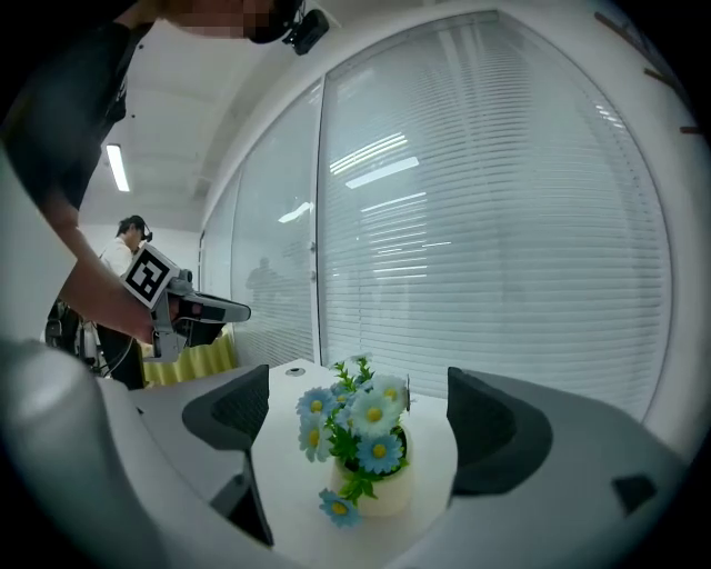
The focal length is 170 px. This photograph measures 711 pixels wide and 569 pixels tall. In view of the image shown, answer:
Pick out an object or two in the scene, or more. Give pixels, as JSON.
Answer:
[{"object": "flowers", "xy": [359, 429]}]

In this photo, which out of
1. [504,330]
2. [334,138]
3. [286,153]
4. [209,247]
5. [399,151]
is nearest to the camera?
[504,330]

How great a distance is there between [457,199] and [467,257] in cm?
13.4

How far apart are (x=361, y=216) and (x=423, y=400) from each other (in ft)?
1.774

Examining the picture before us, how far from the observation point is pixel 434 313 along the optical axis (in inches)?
14.35

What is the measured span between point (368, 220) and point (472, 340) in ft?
1.323

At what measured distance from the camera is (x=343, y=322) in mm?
524

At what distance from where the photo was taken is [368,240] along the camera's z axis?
462 millimetres

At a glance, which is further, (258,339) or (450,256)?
(258,339)

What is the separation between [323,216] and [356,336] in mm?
419

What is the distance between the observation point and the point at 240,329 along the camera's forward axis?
109.8 cm

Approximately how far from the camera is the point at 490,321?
29.4cm

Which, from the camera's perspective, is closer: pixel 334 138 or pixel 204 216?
pixel 334 138

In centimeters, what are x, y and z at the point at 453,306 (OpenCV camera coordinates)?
(21.6, 5.0, 34.0)

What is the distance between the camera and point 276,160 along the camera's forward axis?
2.540 feet

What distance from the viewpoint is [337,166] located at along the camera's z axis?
0.523m

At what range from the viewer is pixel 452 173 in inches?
12.62

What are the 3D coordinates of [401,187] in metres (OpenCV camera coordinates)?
(0.119, -0.253, 0.397)
